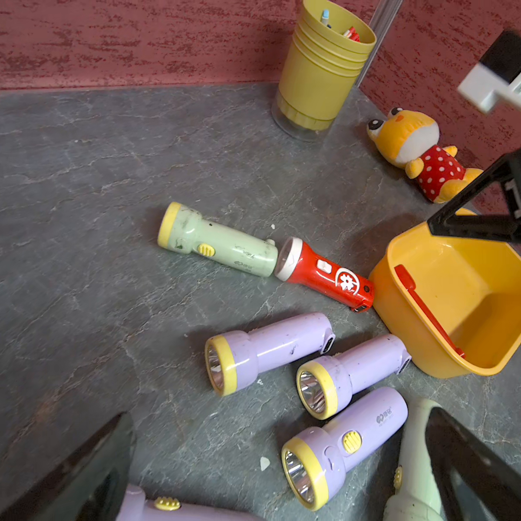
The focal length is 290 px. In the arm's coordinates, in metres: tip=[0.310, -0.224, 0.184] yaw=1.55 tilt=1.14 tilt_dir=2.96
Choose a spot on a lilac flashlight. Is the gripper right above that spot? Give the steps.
Lilac flashlight: at (325, 451)
Going straight down, the gripper lands at: (206, 465)
Offset right in the picture ≈ 0.080 m
Offset up in the picture ≈ 0.007 m
Picture right, in the arm's axes = (cos(yaw), sin(yaw)) = (cos(1.55), sin(1.55)) = (0.021, 1.000)
Picture up, in the arm's axes = (-sin(yaw), cos(yaw)) = (-1.000, 0.021)
Move = offset right * picture right + offset up * picture up = 0.080 * (0.021, 1.000) + 0.007 * (-1.000, 0.021) = (-0.005, 0.080) m
New position = tip + move = (0.310, -0.224) + (-0.005, 0.080) = (0.305, -0.144) m
Distance to move = sqrt((-0.005)^2 + 0.080^2) = 0.080 m
Lined up (within 0.02 m)? 0.080 >= 0.02, so no
